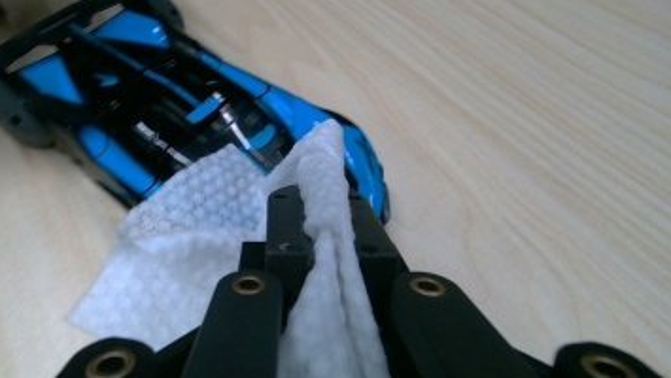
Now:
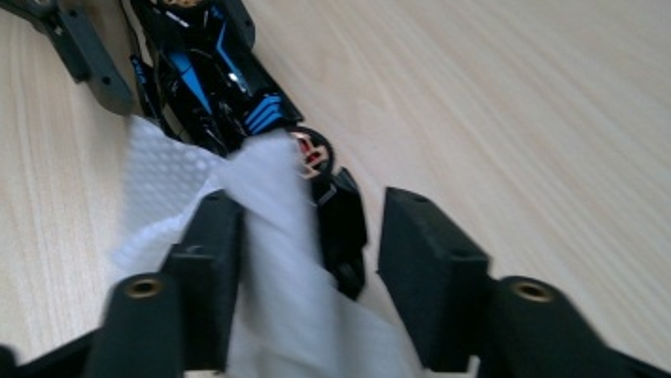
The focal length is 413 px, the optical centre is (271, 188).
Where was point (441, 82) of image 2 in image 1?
[380, 29]
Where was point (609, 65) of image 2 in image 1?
out of view
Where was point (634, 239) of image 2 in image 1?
[622, 157]
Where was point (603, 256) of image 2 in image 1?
[595, 182]
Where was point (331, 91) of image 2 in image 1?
[261, 59]
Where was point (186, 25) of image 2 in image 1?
moved
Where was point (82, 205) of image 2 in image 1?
out of view
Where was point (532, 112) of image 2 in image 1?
[483, 44]
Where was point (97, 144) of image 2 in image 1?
out of view
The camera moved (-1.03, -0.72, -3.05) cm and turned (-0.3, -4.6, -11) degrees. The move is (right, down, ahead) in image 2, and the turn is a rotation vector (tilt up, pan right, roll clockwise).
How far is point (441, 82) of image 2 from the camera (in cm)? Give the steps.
In image 1: (380, 29)
Lens distortion: small
With the camera's turn undone = (380, 29) rotated by (0.3, 4.6, 11) degrees = (446, 50)
Parallax in y = 50 - 82 = -32 px
Pixels from centre = 50 - 188 = -138 px
Depth = (focal length × move down - pixels from centre × move ahead) / parallax = (413 × (-0.72) - (-138) × (-3.05)) / (-32) = (-297.36 - 420.9) / (-32) = -718.26 / (-32) = 22.4 cm
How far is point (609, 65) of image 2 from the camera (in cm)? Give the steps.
In image 1: out of view, so can't triangulate
Depth by eye ≈ 23.7 cm
